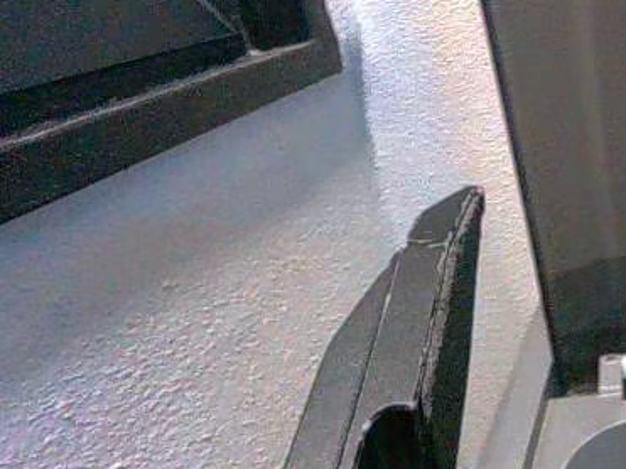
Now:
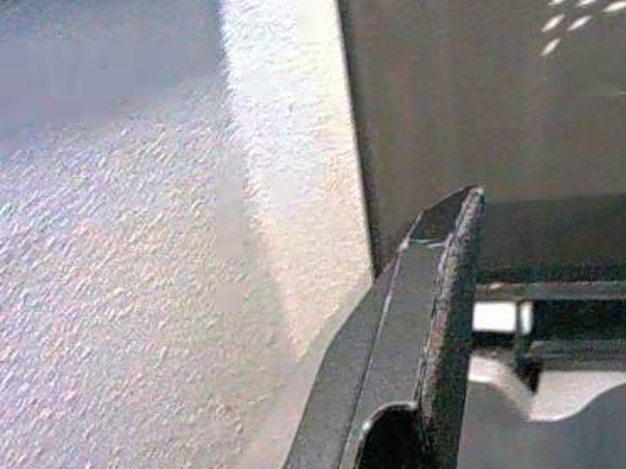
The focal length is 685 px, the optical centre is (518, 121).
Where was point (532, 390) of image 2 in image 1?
out of view
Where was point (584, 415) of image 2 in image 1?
out of view
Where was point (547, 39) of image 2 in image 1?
out of view
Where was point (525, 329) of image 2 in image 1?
out of view
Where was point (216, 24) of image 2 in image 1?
[362, 111]
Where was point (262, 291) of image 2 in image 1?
hidden
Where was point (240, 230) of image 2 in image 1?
hidden
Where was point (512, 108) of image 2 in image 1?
out of view
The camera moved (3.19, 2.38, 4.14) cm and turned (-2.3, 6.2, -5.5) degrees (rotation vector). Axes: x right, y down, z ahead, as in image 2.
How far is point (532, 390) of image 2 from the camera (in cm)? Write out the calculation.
Same point in image 1: out of view, so can't triangulate
Depth by eye ~ 28.6 cm
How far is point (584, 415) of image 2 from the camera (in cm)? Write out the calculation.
Same point in image 1: out of view, so can't triangulate
Depth by eye ~ 28.0 cm
